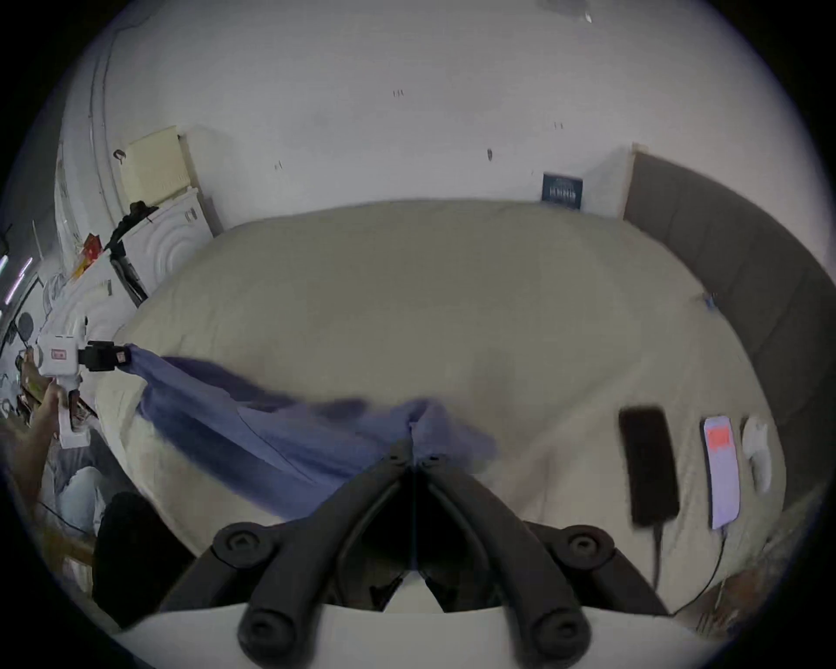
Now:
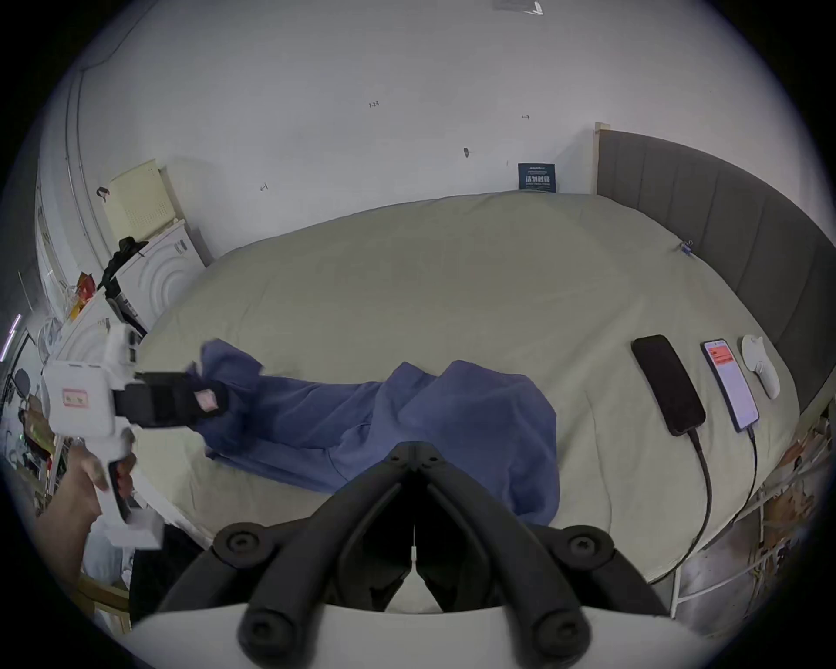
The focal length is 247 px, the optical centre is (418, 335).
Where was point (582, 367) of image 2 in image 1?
[555, 434]
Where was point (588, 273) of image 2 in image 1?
[593, 315]
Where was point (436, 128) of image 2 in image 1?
[461, 125]
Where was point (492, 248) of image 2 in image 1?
[493, 267]
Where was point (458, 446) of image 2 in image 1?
hidden
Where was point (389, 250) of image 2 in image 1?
[384, 253]
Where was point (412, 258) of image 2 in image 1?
[405, 266]
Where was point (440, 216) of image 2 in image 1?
[450, 221]
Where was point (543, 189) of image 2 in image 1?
[567, 205]
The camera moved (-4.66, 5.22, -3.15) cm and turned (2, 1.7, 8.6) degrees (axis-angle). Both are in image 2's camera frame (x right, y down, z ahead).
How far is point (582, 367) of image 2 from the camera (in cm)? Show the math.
Same point in image 1: (555, 434)
Lens distortion: too large to triangulate
Depth by eye: about 25.8 cm
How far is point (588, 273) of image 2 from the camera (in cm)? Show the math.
Same point in image 1: (593, 315)
Lens distortion: too large to triangulate
Depth by eye: about 37.4 cm
